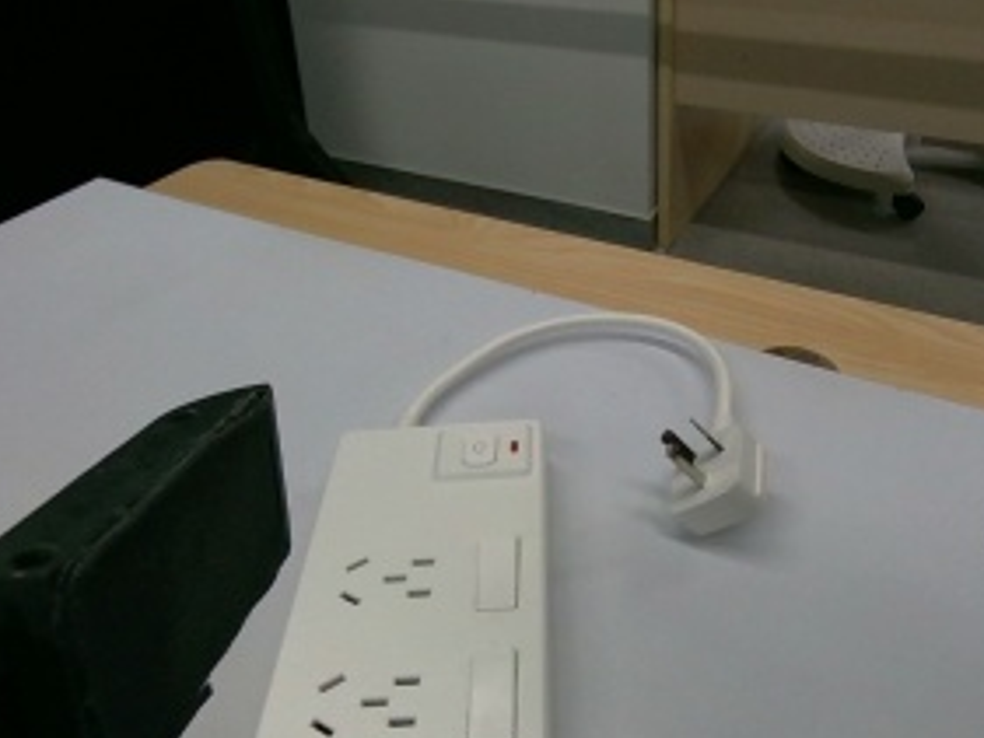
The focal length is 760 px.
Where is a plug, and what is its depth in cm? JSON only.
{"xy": [716, 498], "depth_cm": 27.8}
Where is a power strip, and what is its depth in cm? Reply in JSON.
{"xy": [411, 683], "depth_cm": 23.0}
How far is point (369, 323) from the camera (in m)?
0.422
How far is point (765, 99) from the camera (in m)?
1.383
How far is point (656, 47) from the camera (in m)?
1.397
